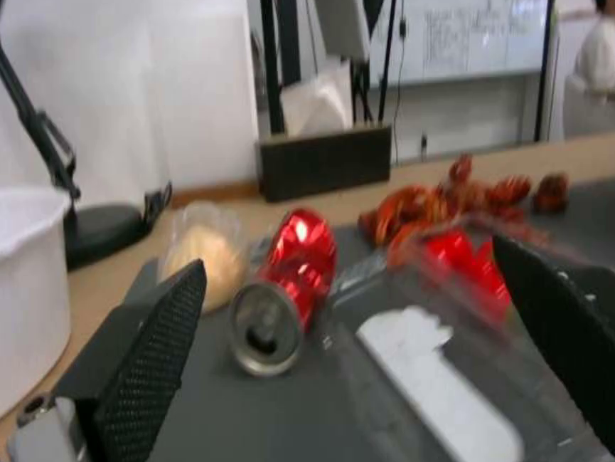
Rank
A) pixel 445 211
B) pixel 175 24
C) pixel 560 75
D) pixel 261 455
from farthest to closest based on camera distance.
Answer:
pixel 560 75 > pixel 175 24 > pixel 445 211 > pixel 261 455

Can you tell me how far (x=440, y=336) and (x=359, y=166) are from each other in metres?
0.374

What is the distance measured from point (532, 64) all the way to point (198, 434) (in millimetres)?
3244

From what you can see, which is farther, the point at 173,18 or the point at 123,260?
the point at 173,18

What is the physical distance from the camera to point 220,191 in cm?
62.3

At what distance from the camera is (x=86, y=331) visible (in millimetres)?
322

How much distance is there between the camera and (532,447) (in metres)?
0.172

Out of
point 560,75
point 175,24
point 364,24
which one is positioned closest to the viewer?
point 175,24

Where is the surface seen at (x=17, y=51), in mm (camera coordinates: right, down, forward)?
(-467, -216, 563)

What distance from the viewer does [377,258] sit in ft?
1.078

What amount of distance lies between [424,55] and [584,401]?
2675mm

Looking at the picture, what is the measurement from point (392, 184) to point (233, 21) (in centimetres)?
33.5

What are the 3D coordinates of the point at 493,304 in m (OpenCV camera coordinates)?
(0.130, 0.039, 0.239)

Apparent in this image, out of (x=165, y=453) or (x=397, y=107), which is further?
(x=397, y=107)

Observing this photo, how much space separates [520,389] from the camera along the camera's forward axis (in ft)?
0.659

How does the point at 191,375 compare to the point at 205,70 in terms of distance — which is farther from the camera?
the point at 205,70

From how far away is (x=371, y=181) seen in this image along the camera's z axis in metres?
0.607

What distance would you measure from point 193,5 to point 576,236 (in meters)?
0.613

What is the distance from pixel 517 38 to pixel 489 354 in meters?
2.996

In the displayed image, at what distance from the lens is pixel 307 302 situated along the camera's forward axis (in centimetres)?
23.9

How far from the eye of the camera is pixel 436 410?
0.197 m

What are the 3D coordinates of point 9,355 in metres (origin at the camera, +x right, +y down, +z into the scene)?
(-0.199, 0.062, 0.235)

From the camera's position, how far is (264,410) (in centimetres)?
21.6
